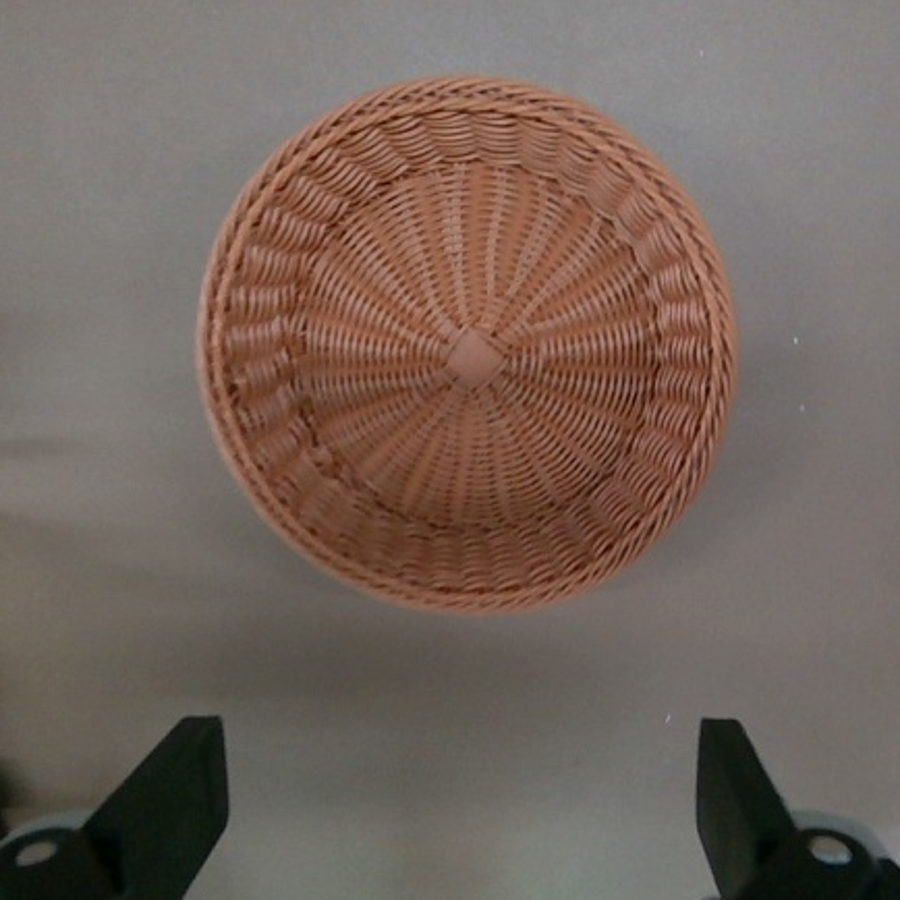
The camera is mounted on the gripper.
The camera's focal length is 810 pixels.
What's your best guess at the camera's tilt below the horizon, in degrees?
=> about 73°
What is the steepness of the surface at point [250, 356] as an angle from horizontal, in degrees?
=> about 58°
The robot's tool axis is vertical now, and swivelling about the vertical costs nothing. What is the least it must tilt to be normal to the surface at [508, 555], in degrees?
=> about 60°
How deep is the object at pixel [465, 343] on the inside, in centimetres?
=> about 4 cm
